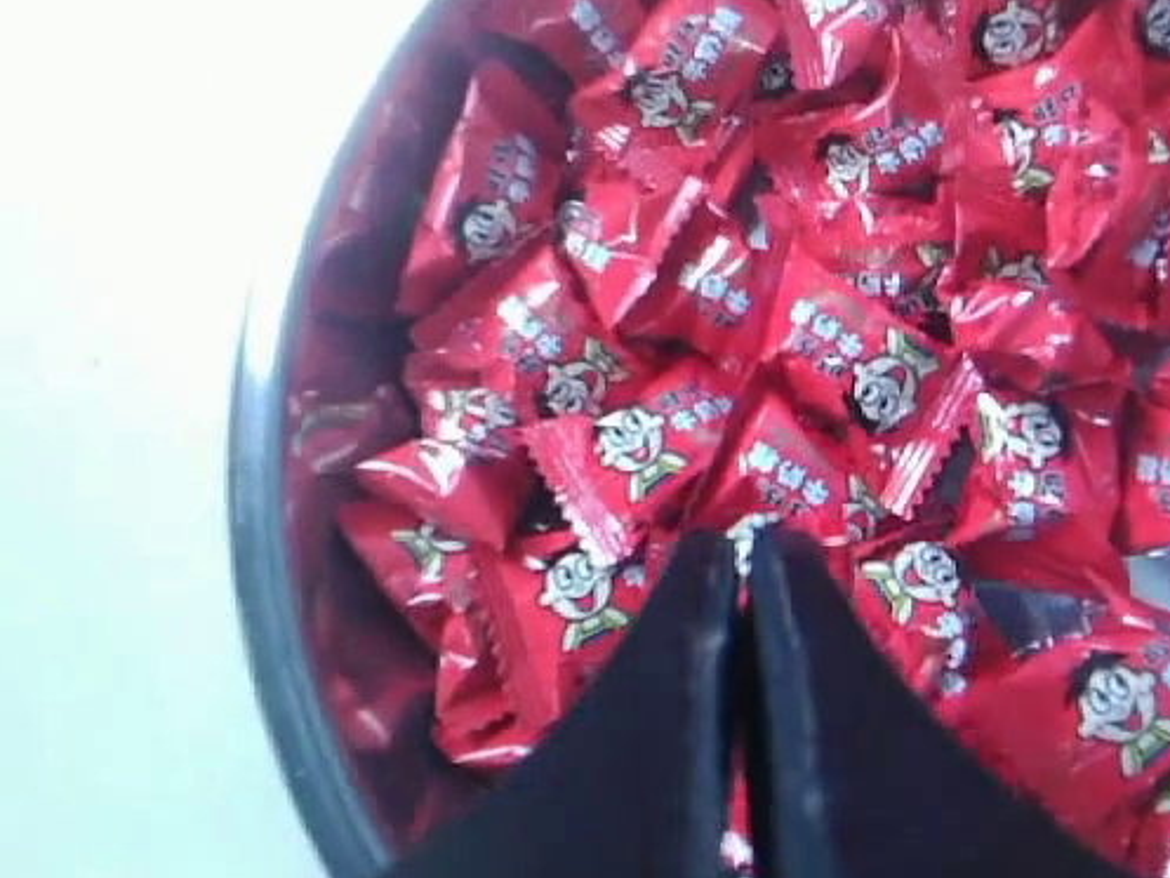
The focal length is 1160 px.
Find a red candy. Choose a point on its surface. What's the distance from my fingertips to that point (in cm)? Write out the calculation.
Where the fingertips would meet: pixel (744, 610), depth ~ 12.0 cm
Red candy: pixel (495, 189), depth ~ 20.0 cm
Forward = object depth - fingertip depth = 20.0 - 12.0 = 8.0 cm
Right of the fingertips ~ -4.3 cm
Down from the fingertips ~ -5.1 cm
Total distance = sqrt(forward**2 + right**2 + down**2) = sqrt(8.0**2 + (-4.3)**2 + (-5.1)**2) = 10.4 cm
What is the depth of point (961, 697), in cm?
17.1
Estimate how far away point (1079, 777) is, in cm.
16.5
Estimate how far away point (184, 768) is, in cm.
21.3
